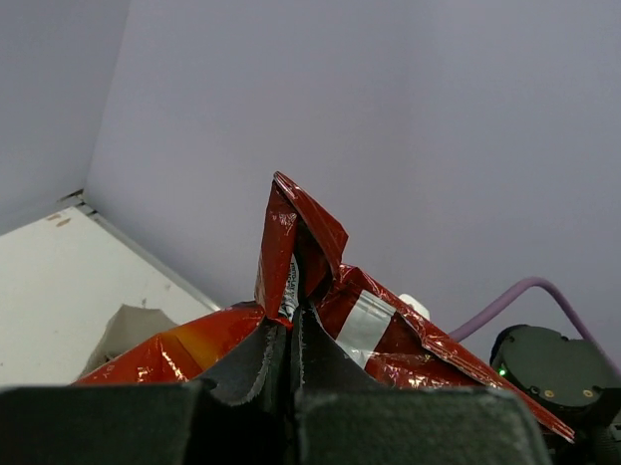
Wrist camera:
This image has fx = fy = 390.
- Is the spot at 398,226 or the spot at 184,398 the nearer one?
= spot at 184,398
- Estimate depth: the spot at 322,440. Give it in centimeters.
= 3.1
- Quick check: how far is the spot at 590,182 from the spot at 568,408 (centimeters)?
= 38.9
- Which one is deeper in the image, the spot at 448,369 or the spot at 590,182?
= spot at 590,182
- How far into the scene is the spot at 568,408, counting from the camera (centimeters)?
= 21.0
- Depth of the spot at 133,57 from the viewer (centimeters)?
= 65.7
